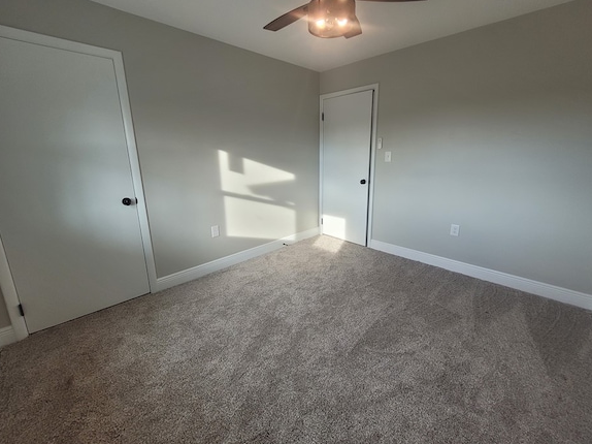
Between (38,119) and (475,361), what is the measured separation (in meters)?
3.23

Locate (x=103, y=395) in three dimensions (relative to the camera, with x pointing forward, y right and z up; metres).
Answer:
(1.49, -1.04, -0.94)

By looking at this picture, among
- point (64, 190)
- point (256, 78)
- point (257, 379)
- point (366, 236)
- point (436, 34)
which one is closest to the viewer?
point (257, 379)

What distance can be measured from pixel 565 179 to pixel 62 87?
379 centimetres

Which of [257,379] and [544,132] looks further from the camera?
[544,132]

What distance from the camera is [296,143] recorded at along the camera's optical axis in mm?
3370

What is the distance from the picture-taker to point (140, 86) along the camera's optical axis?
2129 millimetres

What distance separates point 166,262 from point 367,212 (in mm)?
2360

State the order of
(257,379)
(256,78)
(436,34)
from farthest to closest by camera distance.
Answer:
(256,78) → (436,34) → (257,379)

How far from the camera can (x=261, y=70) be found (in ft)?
9.35

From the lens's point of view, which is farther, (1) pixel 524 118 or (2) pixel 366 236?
(2) pixel 366 236

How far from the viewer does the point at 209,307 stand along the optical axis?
225cm

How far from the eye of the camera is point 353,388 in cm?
145

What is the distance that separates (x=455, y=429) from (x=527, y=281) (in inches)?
68.6

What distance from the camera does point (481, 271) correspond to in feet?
8.25

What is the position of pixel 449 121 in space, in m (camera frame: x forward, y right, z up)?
(2.47, 1.52, 1.00)

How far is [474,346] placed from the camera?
67.1 inches

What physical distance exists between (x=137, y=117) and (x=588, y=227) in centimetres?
368

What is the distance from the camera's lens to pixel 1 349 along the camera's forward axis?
1.85 m

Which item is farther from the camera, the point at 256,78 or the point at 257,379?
the point at 256,78

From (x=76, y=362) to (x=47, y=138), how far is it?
149 cm

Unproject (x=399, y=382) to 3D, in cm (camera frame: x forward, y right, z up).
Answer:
(148, 59, -91)

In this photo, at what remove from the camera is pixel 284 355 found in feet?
5.59
